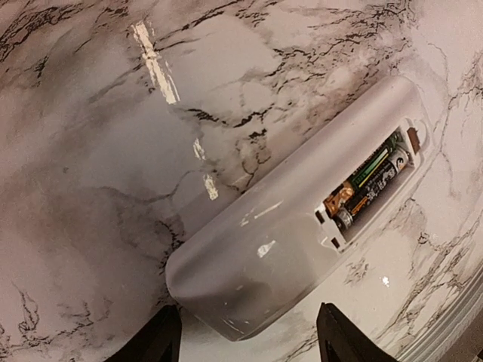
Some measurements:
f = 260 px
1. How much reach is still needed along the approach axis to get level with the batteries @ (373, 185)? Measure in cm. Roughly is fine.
2 centimeters
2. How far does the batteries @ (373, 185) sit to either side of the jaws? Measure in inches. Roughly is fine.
Right 2 inches
